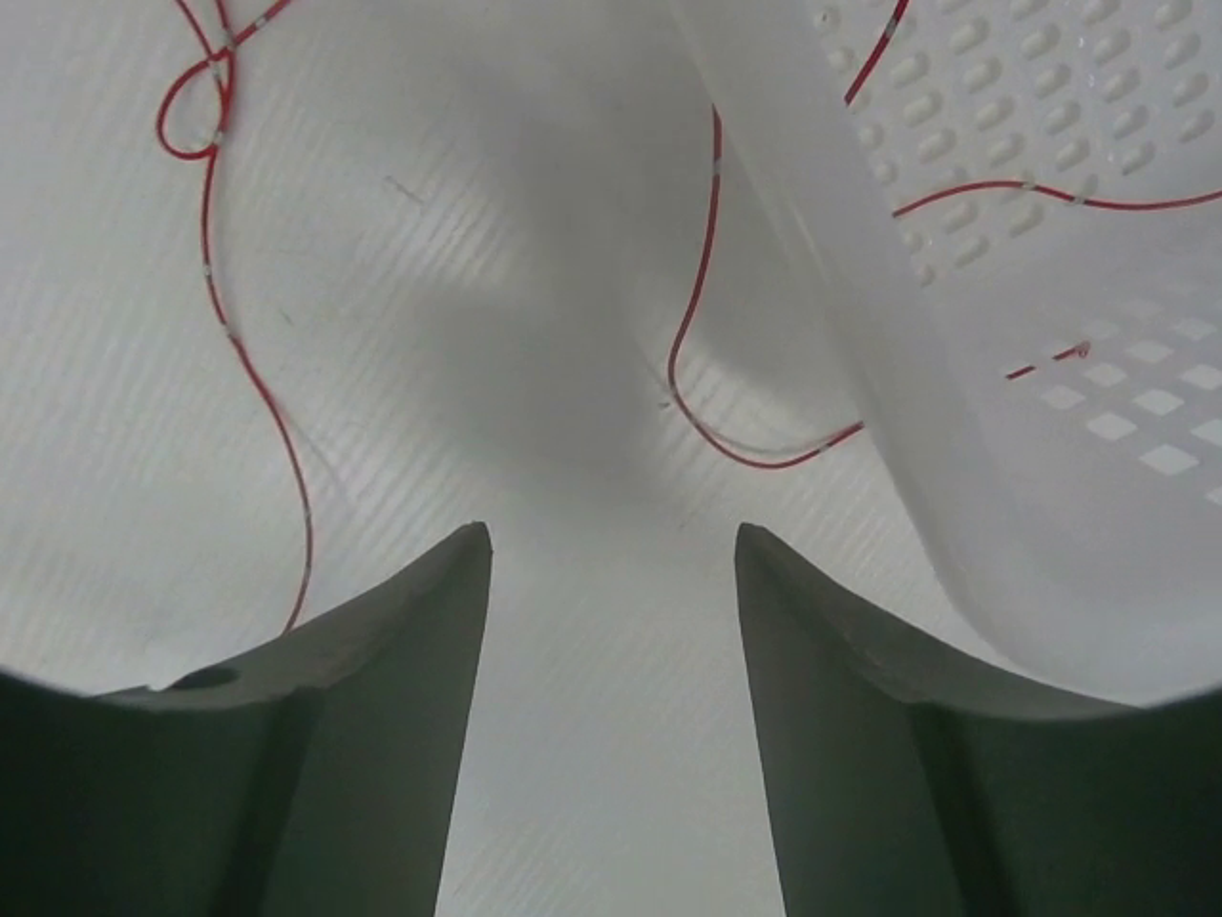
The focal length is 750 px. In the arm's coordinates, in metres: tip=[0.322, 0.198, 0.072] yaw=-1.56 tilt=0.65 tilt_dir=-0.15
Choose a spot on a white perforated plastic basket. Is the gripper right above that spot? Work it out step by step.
White perforated plastic basket: pixel (1062, 486)
Spot straight below the gripper: (584, 480)
Offset right in the image ≈ 0.090 m
Offset up in the image ≈ 0.014 m
Image right, in the arm's axes = (cos(yaw), sin(yaw)) = (cos(-1.56), sin(-1.56)) = (0.011, -1.000)
Image up, in the arm's axes = (-sin(yaw), cos(yaw)) = (1.000, 0.011)
Move = offset right × image right + offset up × image up = 0.090 × (0.011, -1.000) + 0.014 × (1.000, 0.011) = (0.015, -0.090) m
New position = tip + move = (0.322, 0.198) + (0.015, -0.090) = (0.337, 0.108) m
Length of the move = √(0.015² + (-0.090)²) = 0.091 m
Lined up (within 0.02 m)? 0.091 ≥ 0.02, so no
